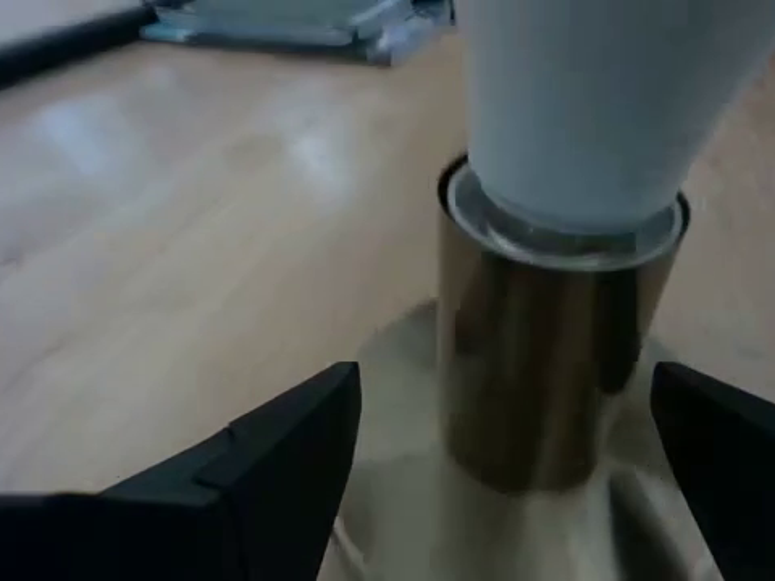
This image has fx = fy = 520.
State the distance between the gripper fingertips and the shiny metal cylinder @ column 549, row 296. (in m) 0.036
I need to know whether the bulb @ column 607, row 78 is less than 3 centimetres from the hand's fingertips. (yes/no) No
